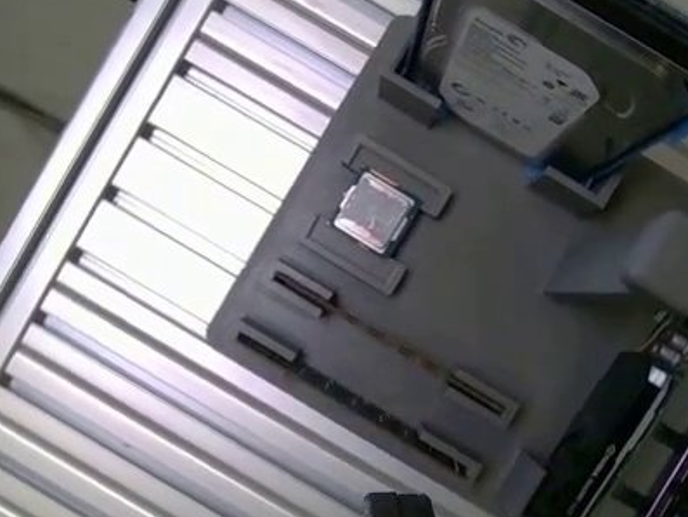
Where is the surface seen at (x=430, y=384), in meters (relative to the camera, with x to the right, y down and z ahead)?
(0.046, 0.067, 0.360)

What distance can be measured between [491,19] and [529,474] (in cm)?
21.5

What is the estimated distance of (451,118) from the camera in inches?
14.40

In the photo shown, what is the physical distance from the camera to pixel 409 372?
0.360 metres

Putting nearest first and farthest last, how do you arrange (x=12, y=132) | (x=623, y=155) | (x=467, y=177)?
1. (x=623, y=155)
2. (x=467, y=177)
3. (x=12, y=132)

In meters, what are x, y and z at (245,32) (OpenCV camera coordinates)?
(-0.053, -0.122, 0.379)

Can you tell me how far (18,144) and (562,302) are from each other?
1.065 metres

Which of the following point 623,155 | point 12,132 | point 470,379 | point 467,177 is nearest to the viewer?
point 623,155

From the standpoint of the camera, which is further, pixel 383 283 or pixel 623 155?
pixel 383 283

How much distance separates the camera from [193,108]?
14.85 inches

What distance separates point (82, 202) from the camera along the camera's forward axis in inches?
14.78

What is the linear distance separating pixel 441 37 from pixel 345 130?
0.093m

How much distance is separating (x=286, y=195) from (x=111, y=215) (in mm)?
96

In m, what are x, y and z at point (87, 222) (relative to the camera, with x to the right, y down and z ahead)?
(-0.140, -0.019, 0.376)

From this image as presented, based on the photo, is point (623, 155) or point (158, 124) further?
point (158, 124)

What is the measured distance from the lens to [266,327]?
361mm

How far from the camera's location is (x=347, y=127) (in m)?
0.368

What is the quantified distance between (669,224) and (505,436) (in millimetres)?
169

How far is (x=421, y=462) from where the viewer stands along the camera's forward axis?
361mm

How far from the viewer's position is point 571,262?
0.344 metres

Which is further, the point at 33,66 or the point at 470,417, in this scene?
the point at 33,66

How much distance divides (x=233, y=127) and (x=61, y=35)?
955 millimetres

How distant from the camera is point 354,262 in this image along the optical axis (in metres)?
0.358
